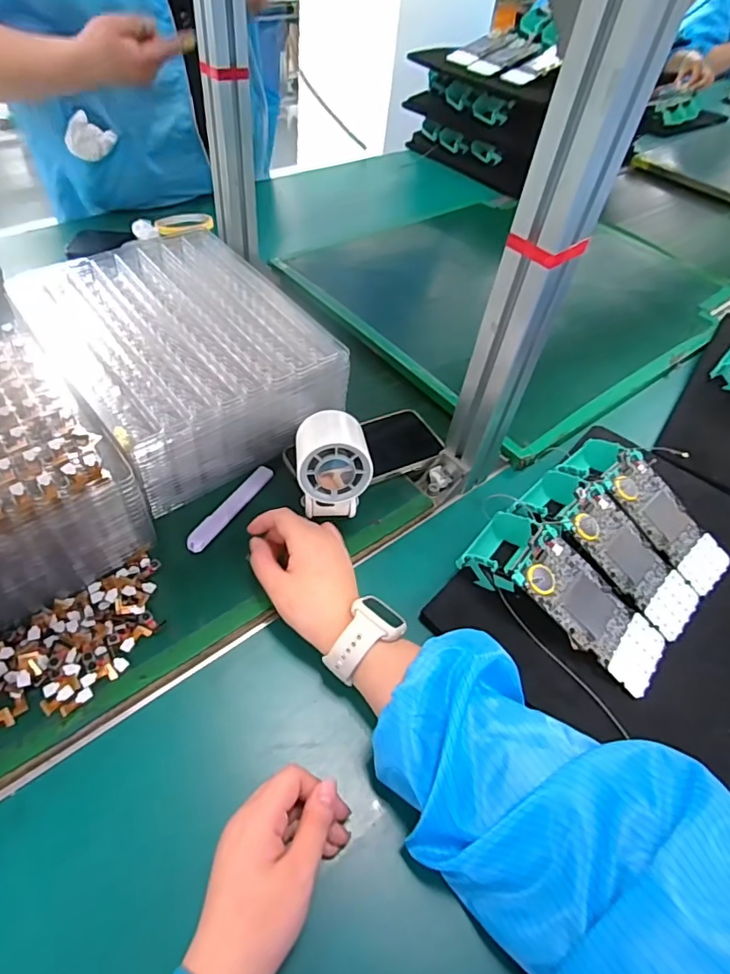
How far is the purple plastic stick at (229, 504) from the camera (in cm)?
49.0
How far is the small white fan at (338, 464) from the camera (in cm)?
47.4
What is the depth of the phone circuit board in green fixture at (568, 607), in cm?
44.4
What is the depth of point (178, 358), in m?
0.514
